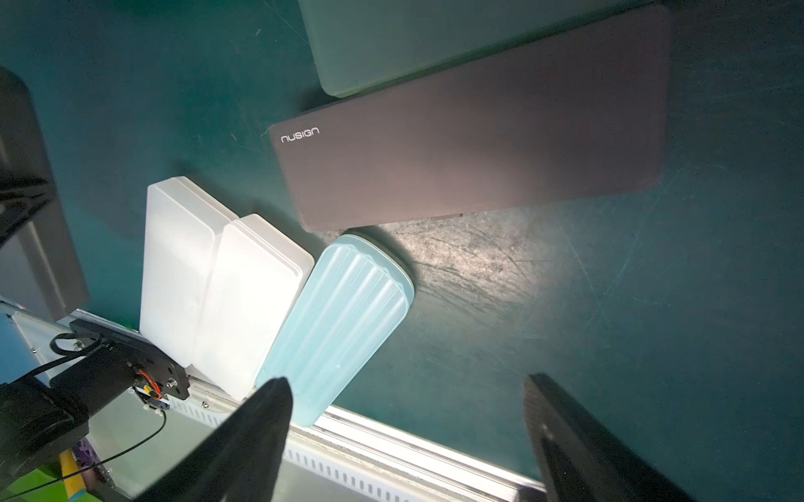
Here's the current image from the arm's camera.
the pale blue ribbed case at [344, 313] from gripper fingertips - 0.129 metres
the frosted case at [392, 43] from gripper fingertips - 0.146 metres
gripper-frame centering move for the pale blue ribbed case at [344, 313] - 0.045 metres to the left, then 0.055 metres down
